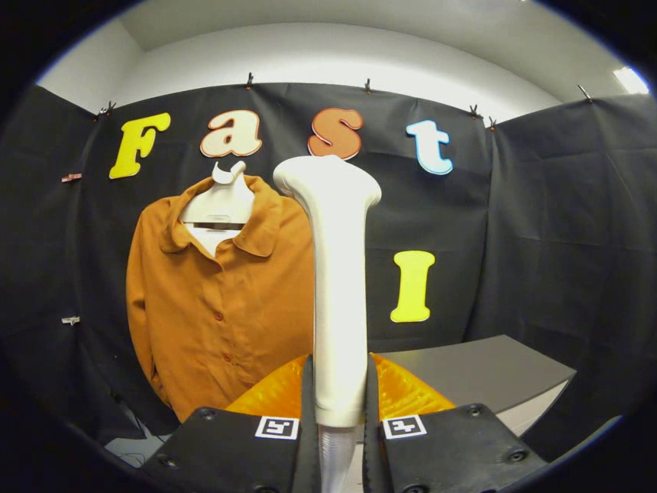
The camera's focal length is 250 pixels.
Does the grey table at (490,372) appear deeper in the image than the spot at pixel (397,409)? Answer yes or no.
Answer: Yes.
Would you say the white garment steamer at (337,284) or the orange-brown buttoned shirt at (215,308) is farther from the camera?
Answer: orange-brown buttoned shirt
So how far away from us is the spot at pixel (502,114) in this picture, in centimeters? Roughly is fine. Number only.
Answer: 94
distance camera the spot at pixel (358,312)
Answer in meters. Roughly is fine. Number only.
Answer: 0.12
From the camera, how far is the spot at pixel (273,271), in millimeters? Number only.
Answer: 420
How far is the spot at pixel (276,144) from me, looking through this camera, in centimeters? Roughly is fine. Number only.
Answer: 83
